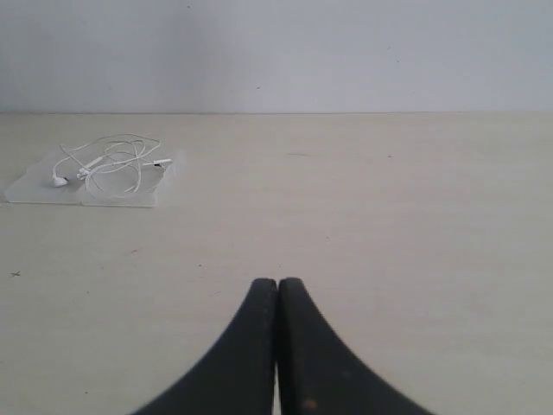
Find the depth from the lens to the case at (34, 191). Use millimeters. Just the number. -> 527
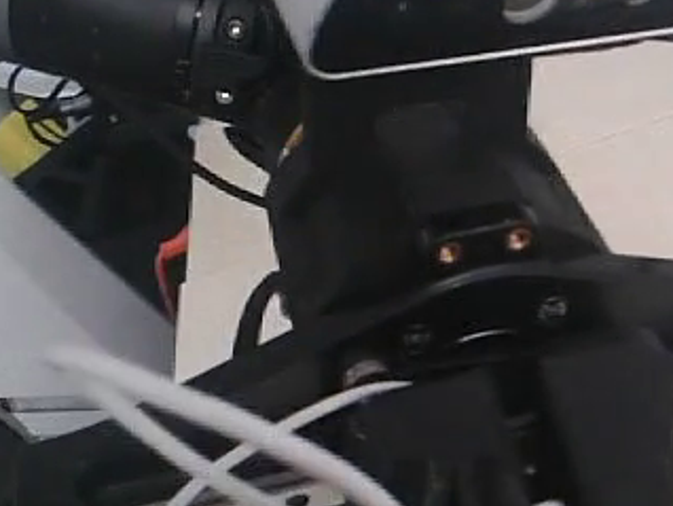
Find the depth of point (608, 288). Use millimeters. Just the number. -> 186
